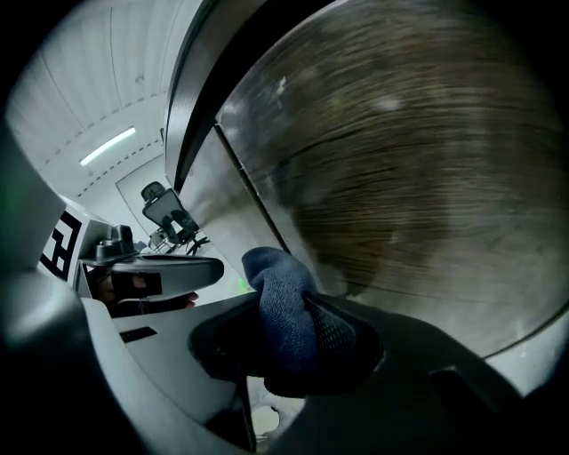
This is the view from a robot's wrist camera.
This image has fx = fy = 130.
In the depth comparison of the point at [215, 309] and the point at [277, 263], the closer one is the point at [215, 309].
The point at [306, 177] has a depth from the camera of 8.7cm.
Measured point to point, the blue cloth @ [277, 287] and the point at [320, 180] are 7.5cm apart.
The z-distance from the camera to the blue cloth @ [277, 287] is 8.6cm.
